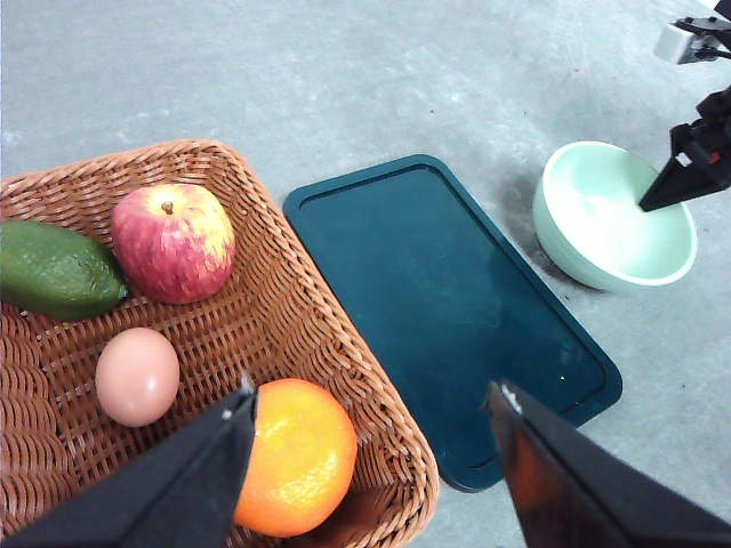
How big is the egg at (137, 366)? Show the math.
True size: about 5.6 cm
Endpoints: (137, 328), (137, 427)
Size in the image = 427 - 328 = 99 px
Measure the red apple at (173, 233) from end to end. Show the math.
True size: about 7.6 cm
Endpoints: (173, 184), (173, 303)
Size in the image = 303 - 184 = 119 px
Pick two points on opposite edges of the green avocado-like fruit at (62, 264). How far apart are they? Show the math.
True size: about 5.3 cm
Endpoints: (48, 315), (72, 229)
Size in the image = sqrt((72 - 48)^2 + (315 - 229)^2) = 89 px
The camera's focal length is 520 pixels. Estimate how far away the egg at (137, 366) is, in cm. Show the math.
Depth = focal length * true size / size in the image = 520 * 5.6 / 99 = 29.4 cm
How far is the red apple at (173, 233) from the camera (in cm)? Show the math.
Depth = focal length * true size / size in the image = 520 * 7.6 / 119 = 33.2 cm
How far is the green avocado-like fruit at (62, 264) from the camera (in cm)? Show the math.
Depth = focal length * true size / size in the image = 520 * 5.3 / 89 = 31.0 cm
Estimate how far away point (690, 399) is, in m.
0.405
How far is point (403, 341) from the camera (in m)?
0.381
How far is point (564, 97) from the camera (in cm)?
61.1
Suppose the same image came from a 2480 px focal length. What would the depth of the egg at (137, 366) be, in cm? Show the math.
Depth = focal length * true size / size in the image = 2480 * 5.6 / 99 = 140.3 cm
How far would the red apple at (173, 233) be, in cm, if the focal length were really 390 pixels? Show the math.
Depth = focal length * true size / size in the image = 390 * 7.6 / 119 = 24.9 cm
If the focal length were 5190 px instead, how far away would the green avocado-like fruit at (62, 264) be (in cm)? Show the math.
Depth = focal length * true size / size in the image = 5190 * 5.3 / 89 = 309.1 cm
